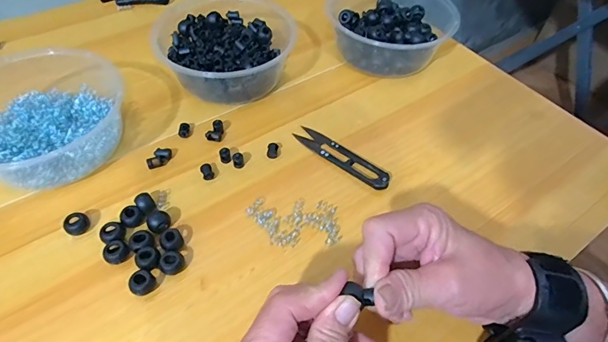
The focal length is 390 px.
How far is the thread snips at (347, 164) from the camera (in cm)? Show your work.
Opposite edges: (293, 133), (386, 188)
True size ≈ 9.9 cm
Size in the image = √((386 − 293)² + (188 − 133)²) = 108 px
Distance = focal length × true size ÷ size in the image = 390 × 9.9 ÷ 108 = 35.8 cm
